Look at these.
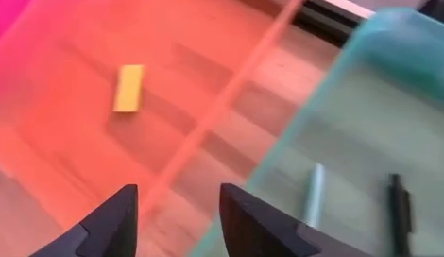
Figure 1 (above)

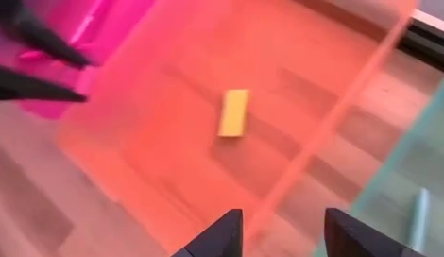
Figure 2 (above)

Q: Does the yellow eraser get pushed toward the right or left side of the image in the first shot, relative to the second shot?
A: Left.
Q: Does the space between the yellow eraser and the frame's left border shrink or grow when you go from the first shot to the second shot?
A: Grow.
